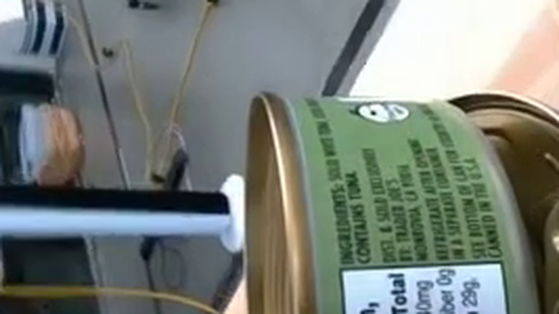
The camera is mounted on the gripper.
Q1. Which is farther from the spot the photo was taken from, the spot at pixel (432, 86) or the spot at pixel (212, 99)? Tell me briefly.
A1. It's the spot at pixel (212, 99).

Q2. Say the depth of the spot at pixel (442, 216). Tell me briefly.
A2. Approximately 0.09 m.

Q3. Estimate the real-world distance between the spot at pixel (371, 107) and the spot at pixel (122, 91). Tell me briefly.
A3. ~3.82 m

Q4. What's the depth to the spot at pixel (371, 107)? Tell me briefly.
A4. The depth is 0.11 m.

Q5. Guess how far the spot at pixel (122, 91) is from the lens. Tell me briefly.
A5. The camera is 3.82 m from the spot at pixel (122, 91).

